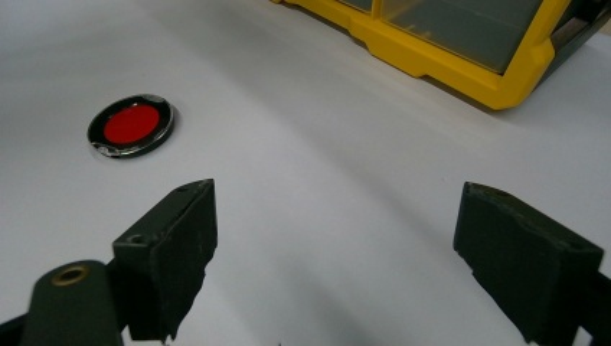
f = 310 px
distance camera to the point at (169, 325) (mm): 68
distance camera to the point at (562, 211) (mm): 177
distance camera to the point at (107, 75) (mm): 291
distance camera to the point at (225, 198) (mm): 199
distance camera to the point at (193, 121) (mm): 244
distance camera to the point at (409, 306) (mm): 153
